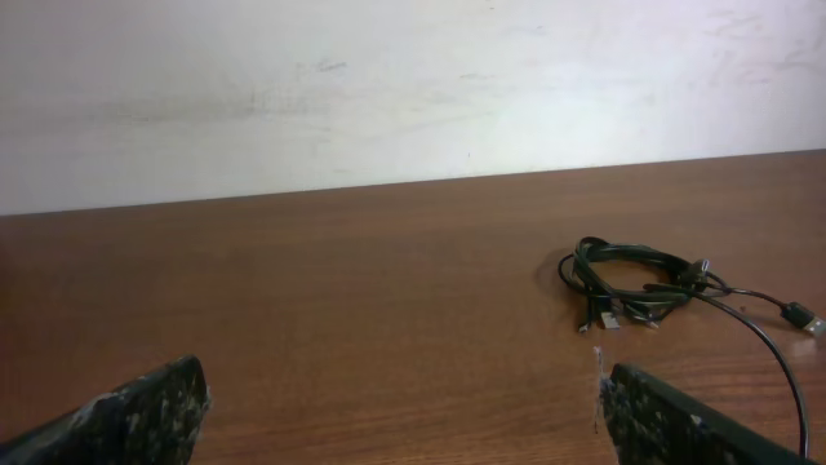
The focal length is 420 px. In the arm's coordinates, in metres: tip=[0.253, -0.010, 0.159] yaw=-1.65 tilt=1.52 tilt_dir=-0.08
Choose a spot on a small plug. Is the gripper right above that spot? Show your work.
Small plug: pixel (798, 315)
Spot straight below the gripper: below the picture
Offset right in the picture: about 0.294 m
Offset up in the picture: about 0.188 m
Picture right, in the arm's axes = (cos(yaw), sin(yaw)) = (cos(-1.65), sin(-1.65)) = (-0.079, -0.997)
Picture up, in the arm's axes = (-sin(yaw), cos(yaw)) = (0.997, -0.079)
Move = offset right * picture right + offset up * picture up = 0.294 * (-0.079, -0.997) + 0.188 * (0.997, -0.079) = (0.164, -0.308) m
Goal = tip + move = (0.253, -0.010) + (0.164, -0.308) = (0.417, -0.318) m
Distance to move = sqrt(0.164^2 + (-0.308)^2) = 0.349 m
Lined up (within 0.02 m)? 0.349 >= 0.02, so no
